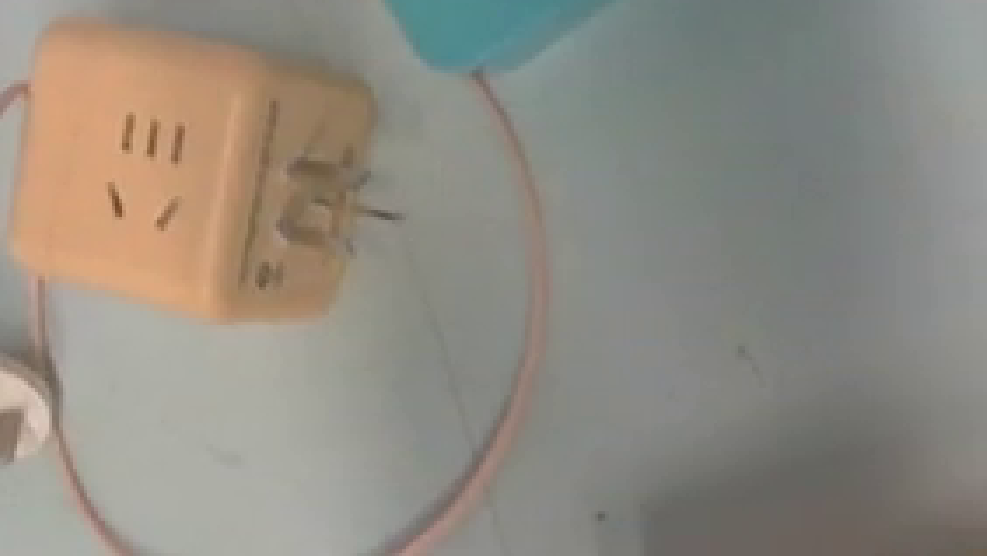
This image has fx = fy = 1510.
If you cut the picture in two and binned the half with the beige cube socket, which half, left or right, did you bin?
left
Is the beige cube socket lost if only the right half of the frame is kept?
yes
